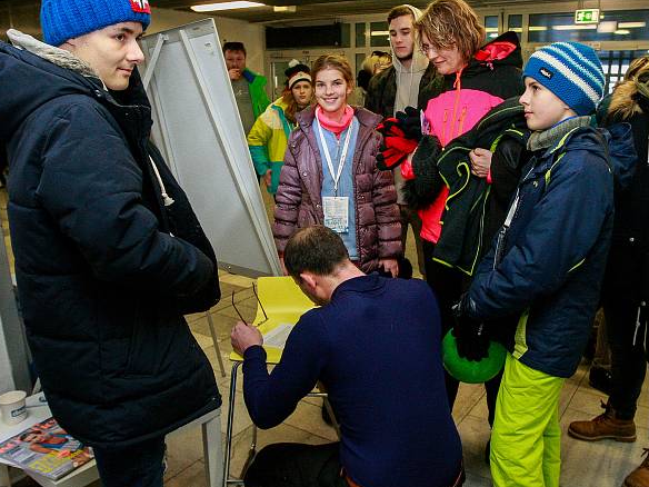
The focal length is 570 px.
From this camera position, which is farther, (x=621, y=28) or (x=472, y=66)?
(x=621, y=28)

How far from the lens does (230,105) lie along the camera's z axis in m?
2.06

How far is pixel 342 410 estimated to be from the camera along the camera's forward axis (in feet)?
4.81

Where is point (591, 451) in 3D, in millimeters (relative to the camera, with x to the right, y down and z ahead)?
(1133, 883, 2329)

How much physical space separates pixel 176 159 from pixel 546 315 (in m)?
1.67

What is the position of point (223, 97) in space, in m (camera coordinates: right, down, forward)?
(-0.36, -0.53, 2.08)

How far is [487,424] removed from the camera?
101 inches

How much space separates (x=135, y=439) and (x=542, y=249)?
105 cm

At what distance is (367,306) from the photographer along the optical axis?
1387mm

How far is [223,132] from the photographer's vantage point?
215 centimetres

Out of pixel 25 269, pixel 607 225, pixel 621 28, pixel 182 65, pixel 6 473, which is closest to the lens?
pixel 25 269

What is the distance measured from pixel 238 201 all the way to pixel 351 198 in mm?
476

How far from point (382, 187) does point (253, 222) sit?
0.57 m

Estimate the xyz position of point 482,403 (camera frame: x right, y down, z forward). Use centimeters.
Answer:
(78, 78, 272)

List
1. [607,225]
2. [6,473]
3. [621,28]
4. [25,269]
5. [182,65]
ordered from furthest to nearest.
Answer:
[621,28], [182,65], [6,473], [607,225], [25,269]

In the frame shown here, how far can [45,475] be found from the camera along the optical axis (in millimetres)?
1516

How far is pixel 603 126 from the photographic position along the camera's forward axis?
2.09 m

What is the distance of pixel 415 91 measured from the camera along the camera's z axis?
2.99 m

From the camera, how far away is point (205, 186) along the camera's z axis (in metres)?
2.43

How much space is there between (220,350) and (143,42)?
174 centimetres

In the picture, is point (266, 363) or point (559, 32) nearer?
point (266, 363)

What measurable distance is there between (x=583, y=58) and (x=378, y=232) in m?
1.21
